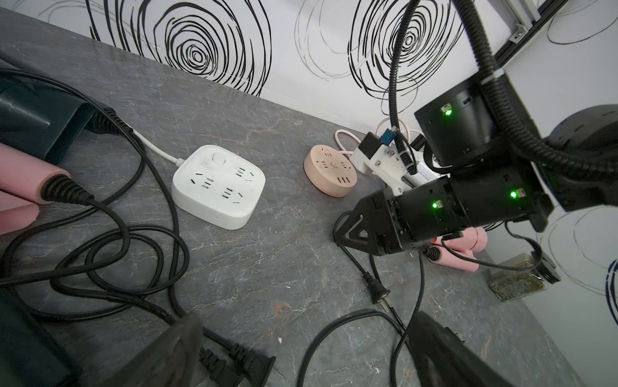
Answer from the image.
Q1. From the tips of the fingers, how far is it to the black plug at (254, 363)?
a. 14cm b. 7cm
A1. a. 14cm

